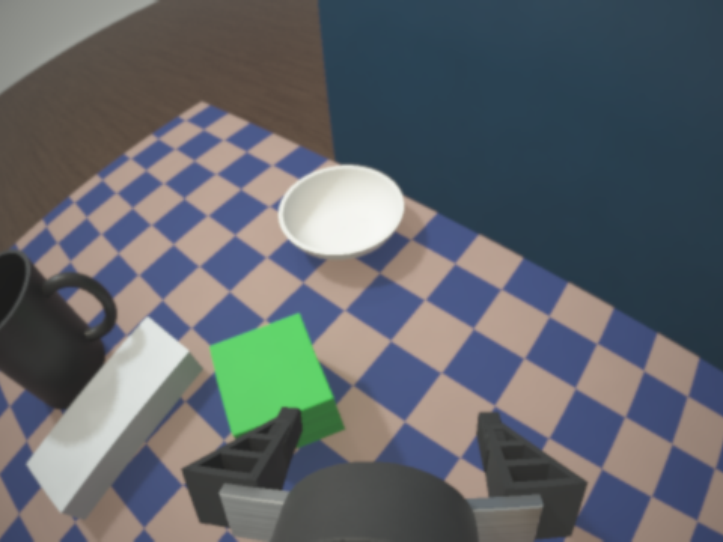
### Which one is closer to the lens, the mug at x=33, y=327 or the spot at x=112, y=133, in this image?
the mug at x=33, y=327

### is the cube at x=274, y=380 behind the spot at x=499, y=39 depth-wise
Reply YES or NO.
NO

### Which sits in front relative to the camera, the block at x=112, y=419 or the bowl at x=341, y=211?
I'd say the block.

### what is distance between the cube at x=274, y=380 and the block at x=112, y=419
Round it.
They're about 0.12m apart.

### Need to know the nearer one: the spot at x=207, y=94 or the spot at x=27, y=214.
Should be the spot at x=27, y=214.

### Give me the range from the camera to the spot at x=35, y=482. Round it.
Somewhere near 0.24m.

